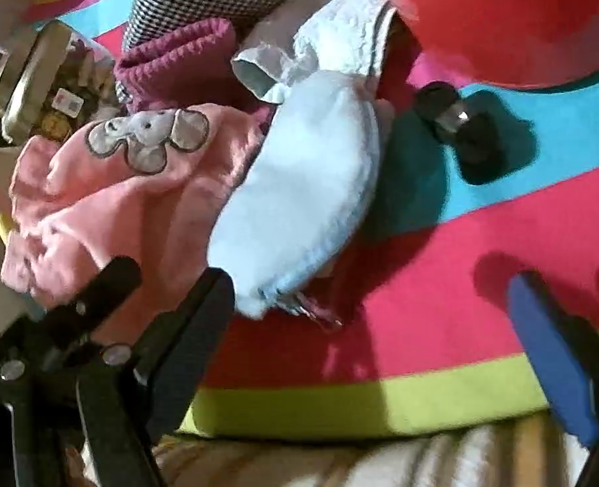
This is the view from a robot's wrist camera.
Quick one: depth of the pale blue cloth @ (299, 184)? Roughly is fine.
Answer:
The camera is 18 centimetres from the pale blue cloth @ (299, 184).
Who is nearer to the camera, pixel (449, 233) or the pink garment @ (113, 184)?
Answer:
Pixel (449, 233) is closer to the camera.
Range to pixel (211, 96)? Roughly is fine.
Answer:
It's roughly 23 centimetres from the lens.
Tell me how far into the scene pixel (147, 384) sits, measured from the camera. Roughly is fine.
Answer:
Pixel (147, 384) sits about 8 centimetres away.
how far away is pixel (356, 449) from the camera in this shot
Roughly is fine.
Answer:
Approximately 19 centimetres.
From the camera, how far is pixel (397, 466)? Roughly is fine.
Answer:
16 centimetres from the camera.
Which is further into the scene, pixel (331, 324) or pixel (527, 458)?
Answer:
It would be pixel (331, 324).
